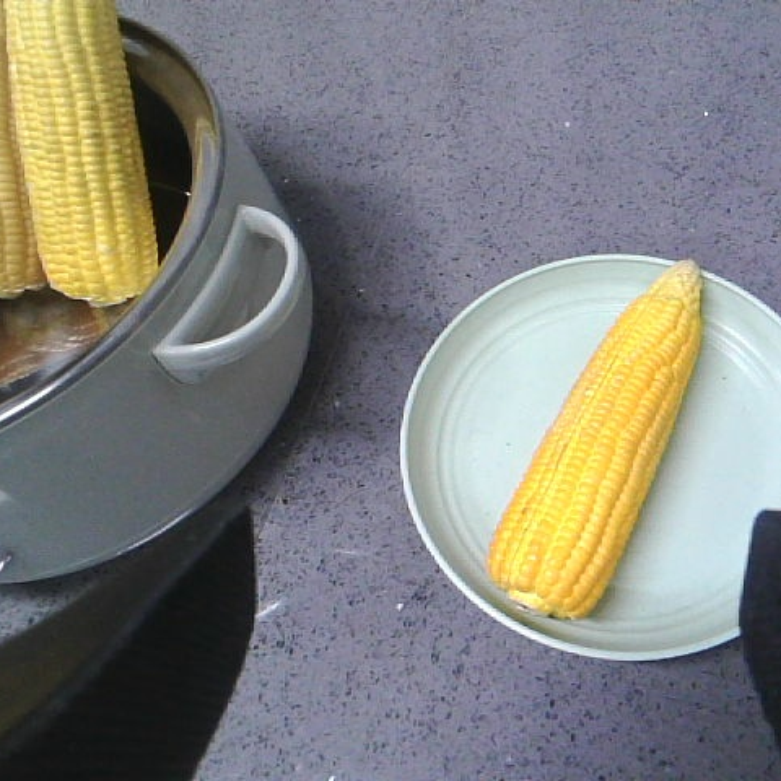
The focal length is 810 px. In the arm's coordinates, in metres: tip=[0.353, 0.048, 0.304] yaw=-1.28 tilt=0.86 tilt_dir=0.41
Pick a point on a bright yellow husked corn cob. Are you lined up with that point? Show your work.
Bright yellow husked corn cob: at (568, 519)
Spot straight below the gripper: (573, 714)
Offset right in the image ≈ 0.002 m
Offset up in the image ≈ 0.067 m
Image right, in the arm's axes = (cos(yaw), sin(yaw)) = (cos(-1.28), sin(-1.28)) = (0.287, -0.958)
Image up, in the arm's axes = (-sin(yaw), cos(yaw)) = (0.958, 0.287)
Move = offset right × image right + offset up × image up = 0.002 × (0.287, -0.958) + 0.067 × (0.958, 0.287) = (0.065, 0.017) m
Goal = tip + move = (0.353, 0.048) + (0.065, 0.017) = (0.418, 0.065) m
Distance to move = √(0.065² + 0.017²) = 0.067 m
Lined up (within 0.02 m)? 0.067 ≥ 0.02, so no
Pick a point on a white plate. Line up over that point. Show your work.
White plate: at (757, 443)
Spot straight below the gripper: (573, 714)
Offset right in the image ≈ 0.089 m
Offset up in the image ≈ 0.114 m
Image right, in the arm's axes = (cos(yaw), sin(yaw)) = (cos(-1.28), sin(-1.28)) = (0.287, -0.958)
Image up, in the arm's axes = (-sin(yaw), cos(yaw)) = (0.958, 0.287)
Move = offset right × image right + offset up × image up = 0.089 × (0.287, -0.958) + 0.114 × (0.958, 0.287) = (0.135, -0.053) m
Goal = tip + move = (0.353, 0.048) + (0.135, -0.053) = (0.488, -0.005) m
Distance to move = √(0.135² + (-0.053)²) = 0.145 m
Lined up to begin with (within 0.02 m)? 0.145 ≥ 0.02, so no
